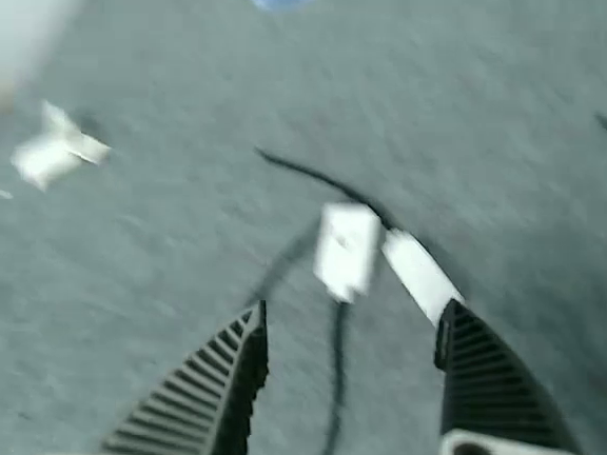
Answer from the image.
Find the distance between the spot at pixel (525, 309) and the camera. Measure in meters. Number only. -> 0.268
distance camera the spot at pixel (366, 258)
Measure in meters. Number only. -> 0.297
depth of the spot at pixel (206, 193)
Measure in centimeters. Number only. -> 35.8
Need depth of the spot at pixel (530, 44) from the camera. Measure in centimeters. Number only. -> 34.5
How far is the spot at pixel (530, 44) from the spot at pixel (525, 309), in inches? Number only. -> 7.8
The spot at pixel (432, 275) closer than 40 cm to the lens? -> yes
